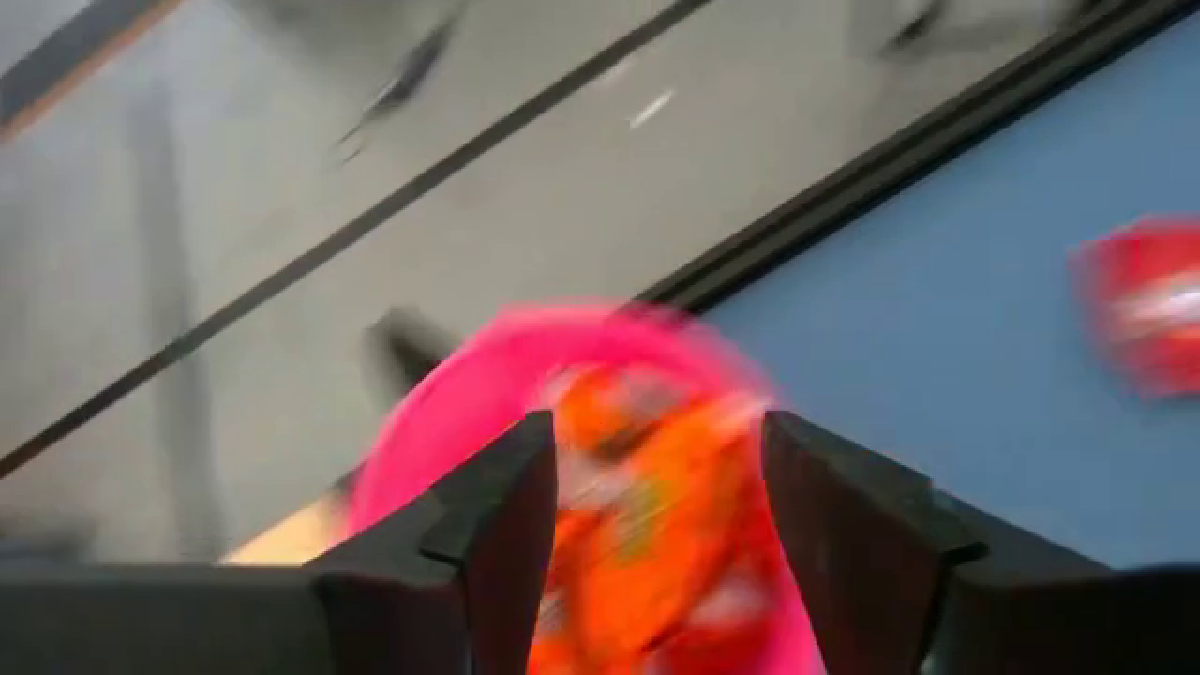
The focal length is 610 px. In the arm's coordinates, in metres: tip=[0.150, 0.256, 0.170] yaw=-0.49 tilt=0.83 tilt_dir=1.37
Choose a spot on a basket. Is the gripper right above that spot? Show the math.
Basket: pixel (441, 402)
Going straight down, the gripper lands at: (714, 511)
Error right in the image ≈ -0.090 m
Error up in the image ≈ 0.041 m
Image right, in the arm's axes = (cos(yaw), sin(yaw)) = (cos(-0.49), sin(-0.49)) = (0.882, -0.471)
Image up, in the arm's axes = (-sin(yaw), cos(yaw)) = (0.471, 0.882)
Move = error right × image right + error up × image up = -0.090 × (0.882, -0.471) + 0.041 × (0.471, 0.882) = (-0.060, 0.079) m
Target = tip + move = (0.150, 0.256) + (-0.060, 0.079) = (0.090, 0.335) m
Distance to move = √((-0.060)² + 0.079²) = 0.099 m
Lined up (within 0.02 m)? 0.099 ≥ 0.02, so no
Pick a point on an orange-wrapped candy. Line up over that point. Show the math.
Orange-wrapped candy: pixel (647, 507)
Going straight down, the gripper lands at: (714, 511)
Error right in the image ≈ -0.019 m
Error up in the image ≈ 0.002 m
Image right, in the arm's axes = (cos(yaw), sin(yaw)) = (cos(-0.49), sin(-0.49)) = (0.882, -0.471)
Image up, in the arm's axes = (-sin(yaw), cos(yaw)) = (0.471, 0.882)
Move = error right × image right + error up × image up = -0.019 × (0.882, -0.471) + 0.002 × (0.471, 0.882) = (-0.016, 0.011) m
Target = tip + move = (0.150, 0.256) + (-0.016, 0.011) = (0.134, 0.267) m
Distance to move = √((-0.016)² + 0.011²) = 0.019 m
Already lined up (within 0.02 m)? 0.019 < 0.02, so yes
